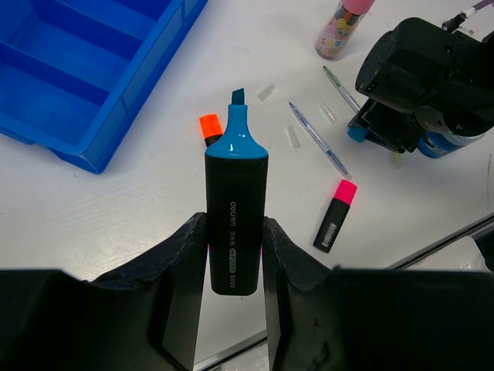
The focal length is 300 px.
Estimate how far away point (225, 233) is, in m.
0.139
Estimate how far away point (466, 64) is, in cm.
24.4
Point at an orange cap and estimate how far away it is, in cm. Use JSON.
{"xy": [210, 121], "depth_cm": 41.5}
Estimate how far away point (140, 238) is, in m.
0.372
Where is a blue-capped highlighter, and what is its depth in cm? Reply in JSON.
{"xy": [235, 158], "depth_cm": 12.6}
